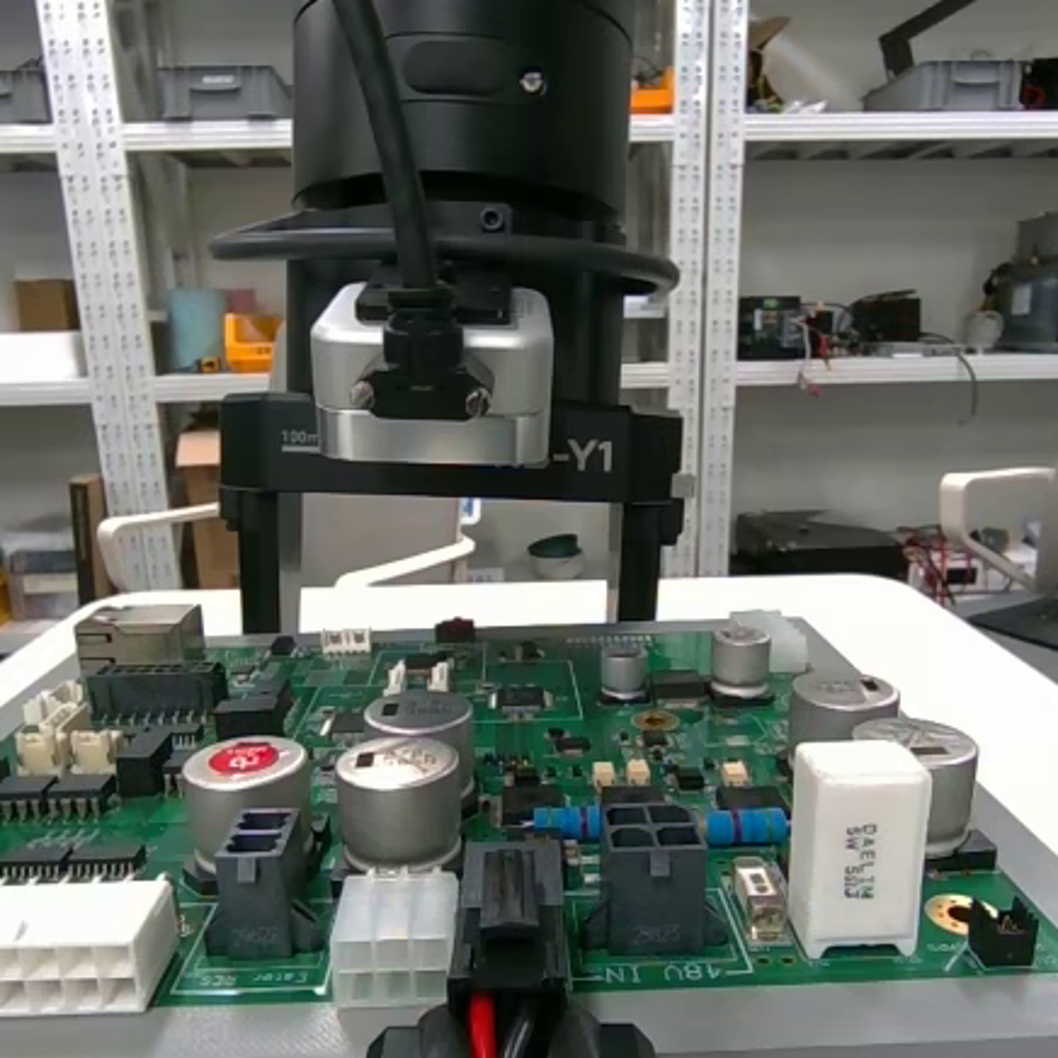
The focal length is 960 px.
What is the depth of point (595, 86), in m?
0.227
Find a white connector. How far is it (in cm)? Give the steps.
Position in the image: (394, 942)
Opposite edges: (393, 869), (393, 1005)
Apparent size = 1005 - 869 = 136 px
Physical size ≈ 1.7 cm
Depth = focal length · physical size / apparent size = 960 · 1.7 / 136 = 12.0 cm
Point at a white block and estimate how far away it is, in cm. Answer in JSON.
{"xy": [857, 848], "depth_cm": 11.8}
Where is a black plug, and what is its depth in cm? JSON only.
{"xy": [508, 923], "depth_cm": 10.8}
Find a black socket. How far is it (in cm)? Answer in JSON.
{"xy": [649, 857], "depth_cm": 11.9}
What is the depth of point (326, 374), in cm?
17.1
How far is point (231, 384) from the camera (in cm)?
226.2
